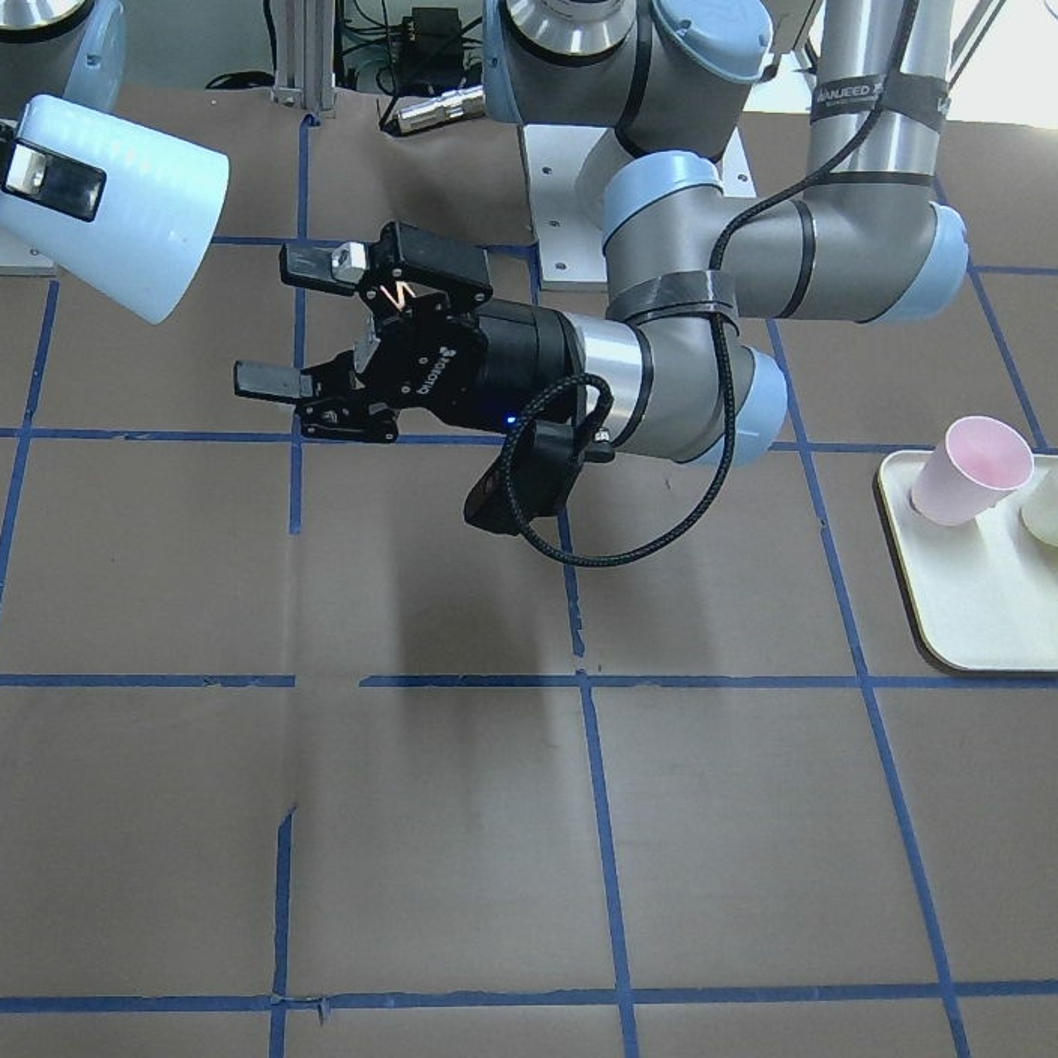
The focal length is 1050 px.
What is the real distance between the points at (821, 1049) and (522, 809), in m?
0.26
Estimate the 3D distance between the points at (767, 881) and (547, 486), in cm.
43.5
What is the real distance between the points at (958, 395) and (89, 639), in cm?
85.8
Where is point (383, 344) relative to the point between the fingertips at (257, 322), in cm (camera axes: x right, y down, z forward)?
6.6, 1.0, 0.9
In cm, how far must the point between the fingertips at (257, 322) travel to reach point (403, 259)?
9.1
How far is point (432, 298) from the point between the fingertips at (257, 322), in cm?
9.3
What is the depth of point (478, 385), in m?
0.56
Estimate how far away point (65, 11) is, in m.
0.87
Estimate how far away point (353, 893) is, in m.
0.77
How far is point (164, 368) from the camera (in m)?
1.00
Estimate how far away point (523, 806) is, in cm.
81.0
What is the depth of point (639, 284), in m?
0.64
